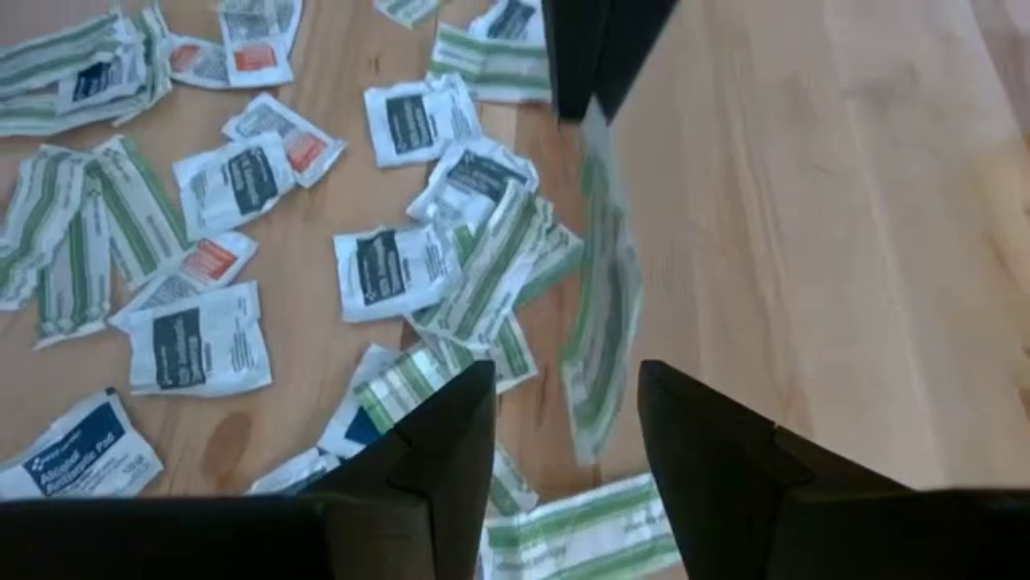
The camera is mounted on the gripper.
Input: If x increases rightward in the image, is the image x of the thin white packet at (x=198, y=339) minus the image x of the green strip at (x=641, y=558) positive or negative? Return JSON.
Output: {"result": "negative"}
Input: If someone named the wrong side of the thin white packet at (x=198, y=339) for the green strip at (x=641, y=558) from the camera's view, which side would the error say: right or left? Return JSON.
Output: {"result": "left"}
